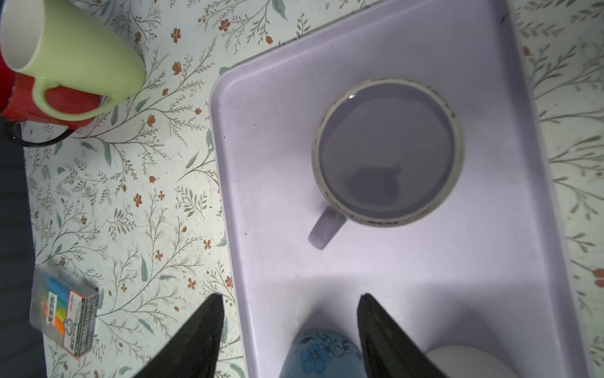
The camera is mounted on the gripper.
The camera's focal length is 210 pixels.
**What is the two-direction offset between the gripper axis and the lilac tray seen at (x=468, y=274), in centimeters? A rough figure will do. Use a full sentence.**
The sideways and vertical offset from the gripper's axis to the lilac tray seen at (x=468, y=274) is 14 centimeters to the right and 5 centimeters down.

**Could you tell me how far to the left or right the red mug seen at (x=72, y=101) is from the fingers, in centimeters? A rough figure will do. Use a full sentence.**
Taken left-right from the claw, the red mug seen at (x=72, y=101) is located 30 centimeters to the left.

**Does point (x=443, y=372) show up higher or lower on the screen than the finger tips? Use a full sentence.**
Point (x=443, y=372) is lower in the photo.

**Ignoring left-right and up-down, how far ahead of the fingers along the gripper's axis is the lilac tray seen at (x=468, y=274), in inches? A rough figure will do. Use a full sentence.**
Projected onto the approach axis, the distance from the fingertips to the lilac tray seen at (x=468, y=274) comes to 2 inches.

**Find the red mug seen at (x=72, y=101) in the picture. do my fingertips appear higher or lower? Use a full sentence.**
The fingertips are lower in the picture.

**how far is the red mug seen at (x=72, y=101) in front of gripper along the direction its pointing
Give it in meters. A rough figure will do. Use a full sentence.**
The axial distance from the jaws to the red mug seen at (x=72, y=101) is 0.25 meters.

